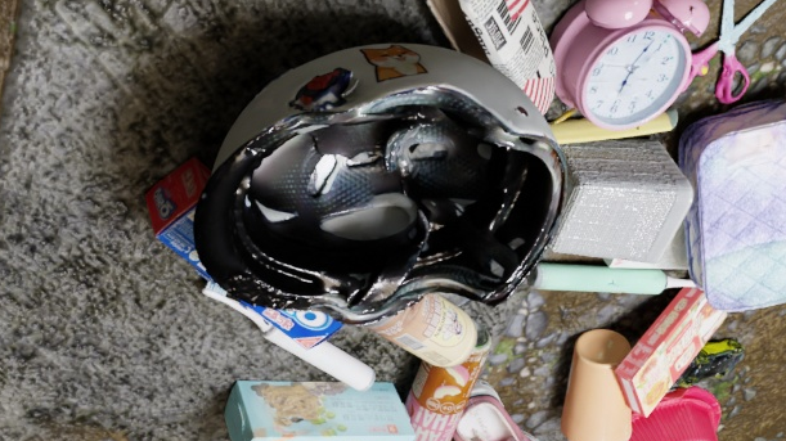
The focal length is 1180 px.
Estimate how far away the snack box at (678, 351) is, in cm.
123.9
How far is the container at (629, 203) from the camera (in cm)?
106.0
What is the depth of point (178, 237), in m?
0.957
